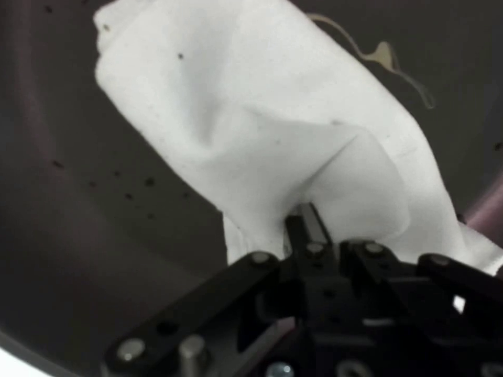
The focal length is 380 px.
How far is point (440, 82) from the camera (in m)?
0.175
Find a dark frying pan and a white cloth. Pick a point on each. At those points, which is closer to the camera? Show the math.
Dark frying pan: at (61, 223), depth ~ 18.1 cm
White cloth: at (266, 115), depth ~ 15.0 cm
Comparison: 15.0 < 18.1
Closer to the camera: white cloth
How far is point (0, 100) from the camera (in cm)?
15.5
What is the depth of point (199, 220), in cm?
19.9
